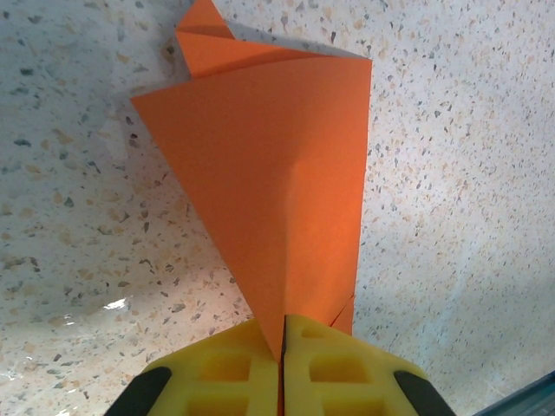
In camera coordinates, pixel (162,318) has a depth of 11.0 cm.
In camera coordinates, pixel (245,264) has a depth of 7.5 cm.
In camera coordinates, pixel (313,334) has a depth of 7.8 cm.
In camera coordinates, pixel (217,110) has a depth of 9.0 cm.
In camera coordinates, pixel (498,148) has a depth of 19.8 cm.
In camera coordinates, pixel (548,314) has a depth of 35.5 cm.
